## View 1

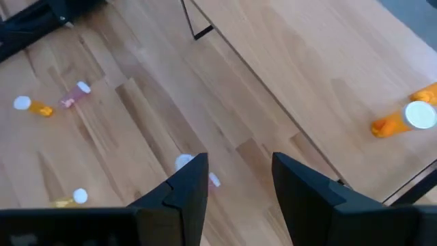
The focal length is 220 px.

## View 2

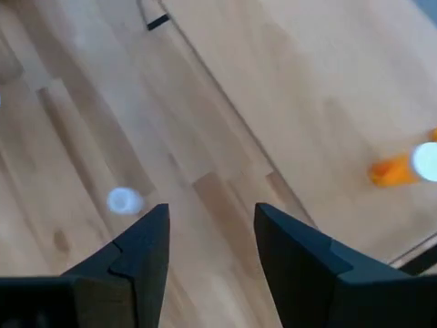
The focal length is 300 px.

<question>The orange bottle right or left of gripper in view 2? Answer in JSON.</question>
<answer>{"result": "right"}</answer>
